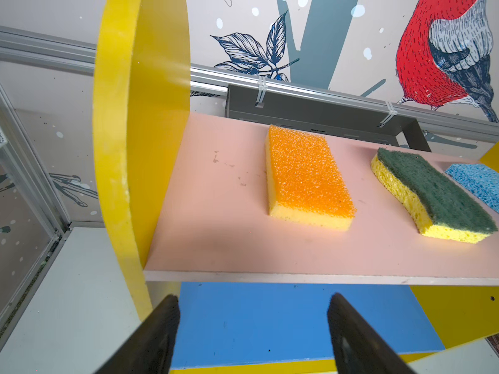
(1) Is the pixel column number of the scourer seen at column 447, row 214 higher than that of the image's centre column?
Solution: yes
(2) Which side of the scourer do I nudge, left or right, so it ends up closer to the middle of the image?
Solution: right
